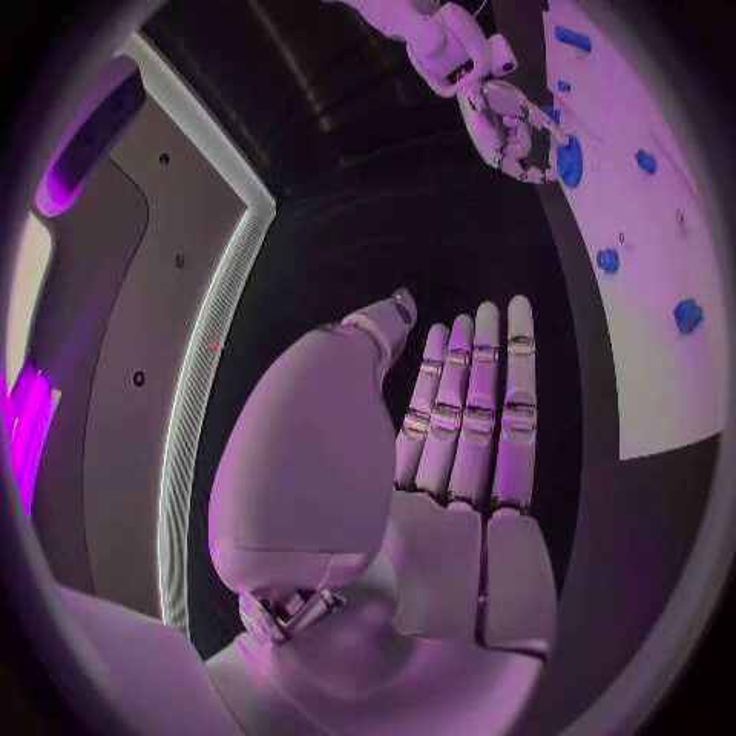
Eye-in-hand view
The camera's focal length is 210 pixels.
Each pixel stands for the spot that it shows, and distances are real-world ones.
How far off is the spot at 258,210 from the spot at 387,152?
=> 102.8 cm
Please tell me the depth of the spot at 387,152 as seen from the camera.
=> The camera is 104.5 cm from the spot at 387,152.
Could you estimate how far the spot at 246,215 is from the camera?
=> The spot at 246,215 sits about 122.4 cm away.
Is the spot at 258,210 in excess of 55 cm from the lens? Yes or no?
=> yes
